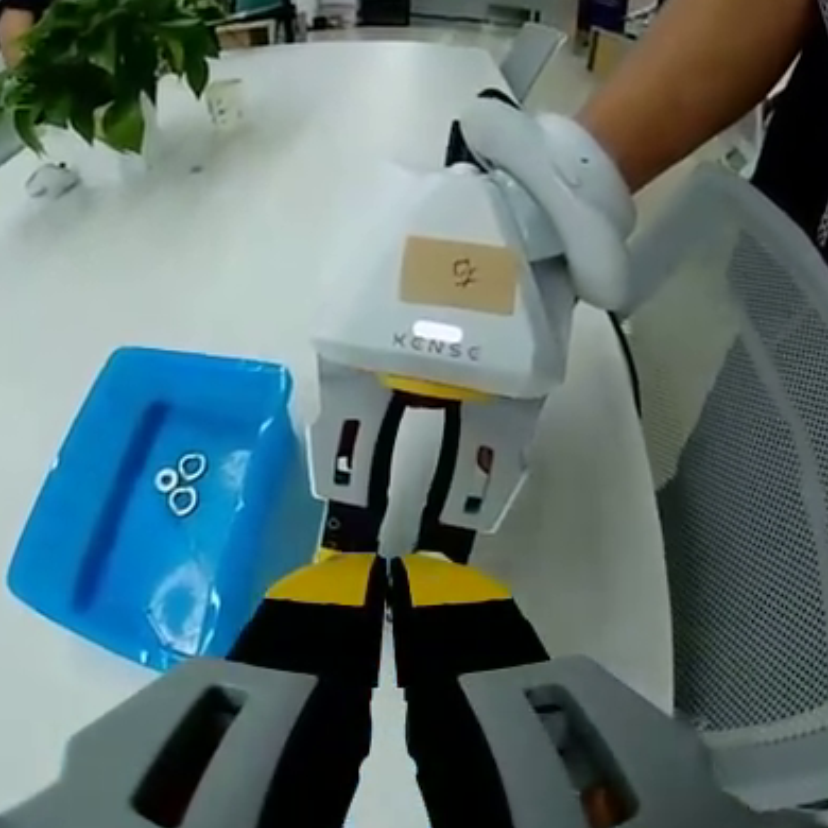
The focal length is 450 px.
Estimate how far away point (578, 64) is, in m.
4.356
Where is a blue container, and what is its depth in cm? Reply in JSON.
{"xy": [147, 582], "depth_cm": 19.7}
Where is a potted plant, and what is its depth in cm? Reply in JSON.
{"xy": [124, 30], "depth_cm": 33.7}
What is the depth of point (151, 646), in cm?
15.3
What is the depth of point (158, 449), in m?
0.256
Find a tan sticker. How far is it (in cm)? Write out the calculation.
Pixel: (449, 274)
Opposite edges: (401, 268), (517, 282)
Size in the image = sqrt((517 - 401)^2 + (282 - 268)^2) = 117 px
Real size: about 2.7 cm
Distance = focal length * real size / size in the image = 450 * 2.7 / 117 = 10.4 cm
